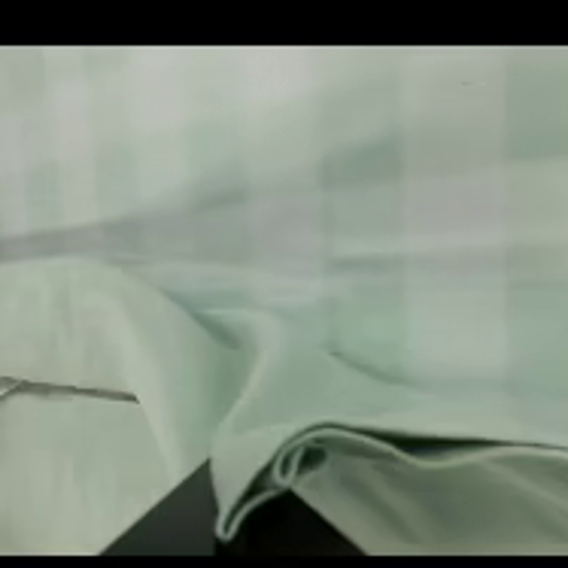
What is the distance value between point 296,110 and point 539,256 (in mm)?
117

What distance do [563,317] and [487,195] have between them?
0.163 ft

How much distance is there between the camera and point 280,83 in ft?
1.00

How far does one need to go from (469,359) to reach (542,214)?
0.06 m

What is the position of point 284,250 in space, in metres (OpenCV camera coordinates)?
(0.000, -0.015, 0.312)

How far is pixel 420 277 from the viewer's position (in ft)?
0.90

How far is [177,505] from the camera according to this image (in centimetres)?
14.9

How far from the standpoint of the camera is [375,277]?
28.6 centimetres

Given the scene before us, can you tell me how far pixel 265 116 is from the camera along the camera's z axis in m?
0.31

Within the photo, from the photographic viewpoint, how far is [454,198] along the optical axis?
26.4cm

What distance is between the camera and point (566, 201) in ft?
0.80

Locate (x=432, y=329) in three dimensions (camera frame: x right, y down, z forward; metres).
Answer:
(0.057, 0.018, 0.273)

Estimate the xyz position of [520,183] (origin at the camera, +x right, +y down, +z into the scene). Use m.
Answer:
(0.081, -0.034, 0.252)

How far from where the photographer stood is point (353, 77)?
0.28 metres

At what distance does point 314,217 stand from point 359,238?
0.02m

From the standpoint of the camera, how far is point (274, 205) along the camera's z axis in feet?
1.03

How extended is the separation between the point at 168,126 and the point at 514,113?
167 millimetres
